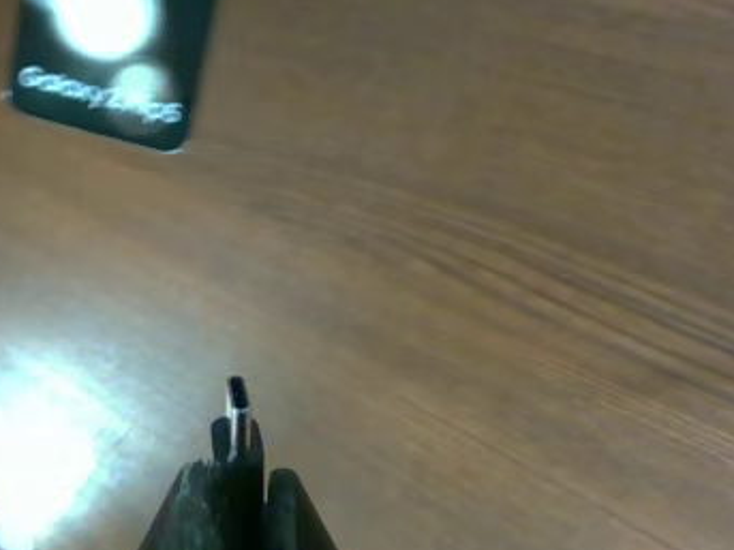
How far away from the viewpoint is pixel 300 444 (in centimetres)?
40.1

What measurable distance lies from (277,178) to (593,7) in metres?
0.200

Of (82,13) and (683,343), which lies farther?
(683,343)

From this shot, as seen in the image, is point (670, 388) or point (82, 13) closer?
point (82, 13)

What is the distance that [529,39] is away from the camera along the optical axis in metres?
0.392

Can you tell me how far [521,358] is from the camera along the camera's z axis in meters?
0.366

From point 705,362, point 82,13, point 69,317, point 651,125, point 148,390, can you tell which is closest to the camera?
point 82,13

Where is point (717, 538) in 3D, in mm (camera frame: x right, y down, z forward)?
(146, 111, 325)

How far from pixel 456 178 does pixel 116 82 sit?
21.1 centimetres

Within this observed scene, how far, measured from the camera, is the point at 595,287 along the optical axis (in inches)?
14.14

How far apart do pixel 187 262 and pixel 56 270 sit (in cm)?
12.2

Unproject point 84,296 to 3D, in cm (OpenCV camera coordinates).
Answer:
(-20.5, 1.6, 48.1)

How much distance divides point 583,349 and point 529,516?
84mm

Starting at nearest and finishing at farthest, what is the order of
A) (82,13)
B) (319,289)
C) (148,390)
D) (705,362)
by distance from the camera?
(82,13) → (705,362) → (319,289) → (148,390)

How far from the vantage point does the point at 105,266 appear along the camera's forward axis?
18.80 inches

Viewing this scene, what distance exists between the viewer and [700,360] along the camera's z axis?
338 millimetres

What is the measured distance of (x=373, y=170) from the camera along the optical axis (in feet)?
1.355

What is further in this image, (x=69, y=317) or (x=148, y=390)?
(x=69, y=317)

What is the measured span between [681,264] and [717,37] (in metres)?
0.112

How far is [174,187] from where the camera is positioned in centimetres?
46.7

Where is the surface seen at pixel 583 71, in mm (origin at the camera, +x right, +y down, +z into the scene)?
(110, -106, 379)

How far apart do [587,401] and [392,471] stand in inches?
4.10

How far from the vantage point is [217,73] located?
0.470 metres
